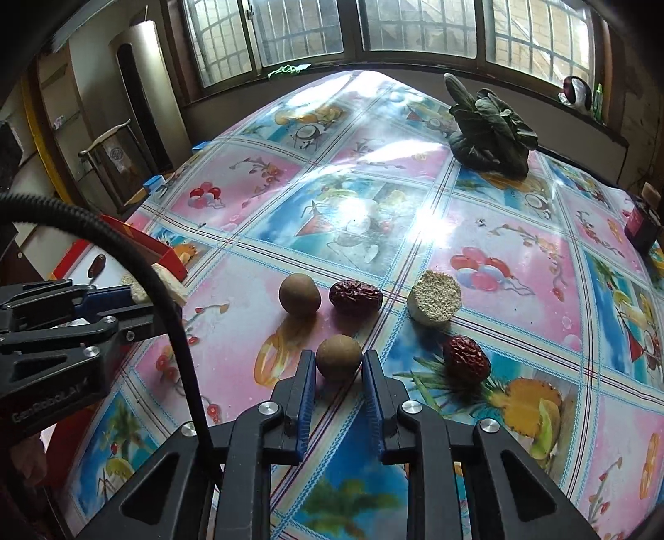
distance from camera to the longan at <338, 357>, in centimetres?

I'd estimate 11.4 cm.

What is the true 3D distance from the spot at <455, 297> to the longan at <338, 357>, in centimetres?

Approximately 7.2 cm.

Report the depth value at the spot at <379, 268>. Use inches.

I'd say 6.6 in.

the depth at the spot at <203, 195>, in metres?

I'd estimate 0.263 m.

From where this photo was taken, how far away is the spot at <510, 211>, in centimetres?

19.5 cm, roughly.

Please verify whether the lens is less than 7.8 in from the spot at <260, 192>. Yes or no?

no

